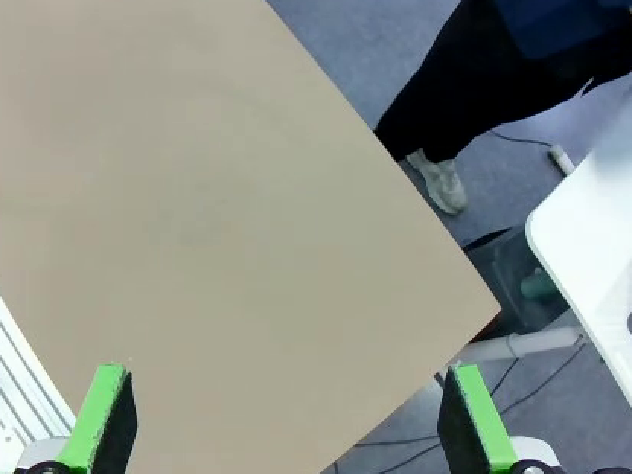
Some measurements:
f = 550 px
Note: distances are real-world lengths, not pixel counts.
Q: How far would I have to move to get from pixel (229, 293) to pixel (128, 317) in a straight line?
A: around 13.9 centimeters
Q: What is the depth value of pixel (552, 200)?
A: around 94.3 centimeters
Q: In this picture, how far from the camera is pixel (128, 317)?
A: around 69.0 centimeters
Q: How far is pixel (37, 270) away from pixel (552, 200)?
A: around 85.2 centimeters
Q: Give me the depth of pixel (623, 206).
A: around 99.1 centimeters
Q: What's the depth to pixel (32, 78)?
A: around 73.8 centimeters
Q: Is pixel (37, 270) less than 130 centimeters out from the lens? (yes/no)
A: yes
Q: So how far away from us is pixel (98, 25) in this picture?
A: around 78.9 centimeters
